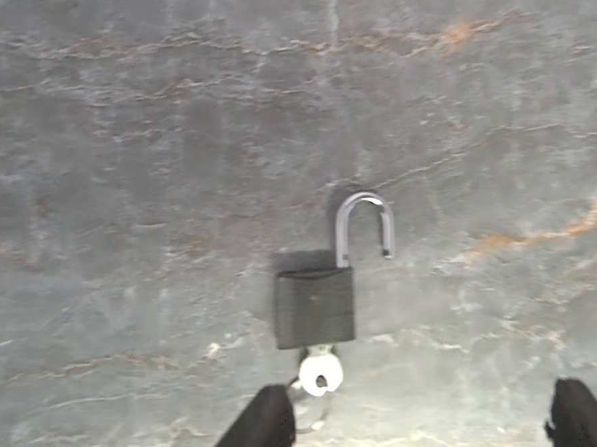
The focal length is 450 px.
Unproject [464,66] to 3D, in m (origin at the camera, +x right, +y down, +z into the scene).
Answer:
(0.082, -0.073, 0.208)

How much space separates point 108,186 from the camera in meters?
0.209

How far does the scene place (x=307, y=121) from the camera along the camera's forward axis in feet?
0.684

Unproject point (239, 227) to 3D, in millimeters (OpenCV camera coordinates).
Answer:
(-23, 0, 209)

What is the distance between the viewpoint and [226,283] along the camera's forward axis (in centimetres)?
21.0

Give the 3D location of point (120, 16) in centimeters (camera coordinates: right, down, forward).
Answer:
(-7.3, -8.3, 20.7)

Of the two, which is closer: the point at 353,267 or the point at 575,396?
the point at 575,396

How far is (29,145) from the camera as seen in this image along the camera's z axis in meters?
0.208

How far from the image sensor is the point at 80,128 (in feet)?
0.683

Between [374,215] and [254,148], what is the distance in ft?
0.198

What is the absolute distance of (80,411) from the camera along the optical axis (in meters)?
0.211

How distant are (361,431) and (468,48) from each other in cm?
17.5

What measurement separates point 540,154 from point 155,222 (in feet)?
0.592

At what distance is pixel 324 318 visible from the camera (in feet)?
0.648

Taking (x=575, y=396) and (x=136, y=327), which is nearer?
(x=575, y=396)

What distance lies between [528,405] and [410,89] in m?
0.154

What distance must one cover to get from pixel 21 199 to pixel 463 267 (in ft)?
0.605

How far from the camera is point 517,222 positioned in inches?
8.25

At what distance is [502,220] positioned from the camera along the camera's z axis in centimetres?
21.0
